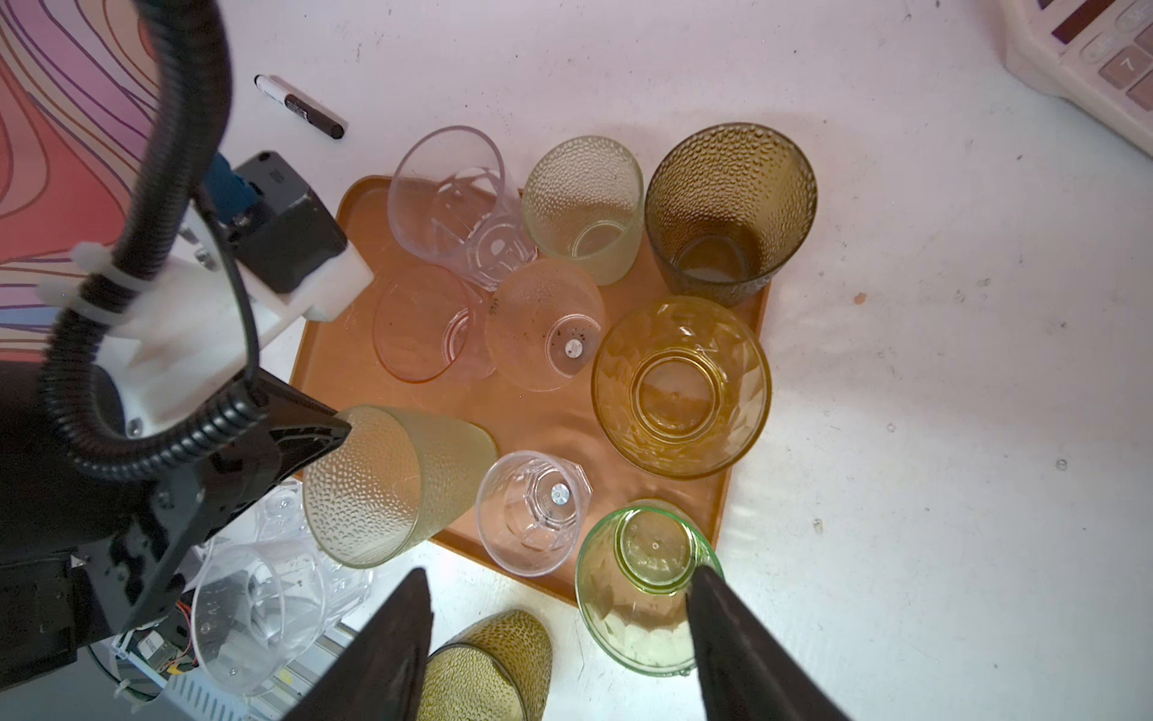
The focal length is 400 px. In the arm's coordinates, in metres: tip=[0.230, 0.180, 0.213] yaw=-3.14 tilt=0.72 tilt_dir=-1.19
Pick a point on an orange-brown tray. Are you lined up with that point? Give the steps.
Orange-brown tray: pixel (542, 422)
Spot straight below the gripper: (632, 496)
Error right in the image ≈ -0.068 m
Error up in the image ≈ 0.045 m
Image right, in the arm's axes = (cos(yaw), sin(yaw)) = (cos(-3.14), sin(-3.14)) = (-1.000, -0.002)
Image up, in the arm's axes = (-sin(yaw), cos(yaw)) = (0.002, -1.000)
Move = error right × image right + error up × image up = -0.068 × (-1.000, -0.002) + 0.045 × (0.002, -1.000) = (0.068, -0.045) m
Target = tip + move = (0.230, 0.180) + (0.068, -0.045) = (0.298, 0.135) m
Length of the move = √(0.068² + (-0.045)²) = 0.082 m
Lined up (within 0.02 m)? 0.082 ≥ 0.02, so no
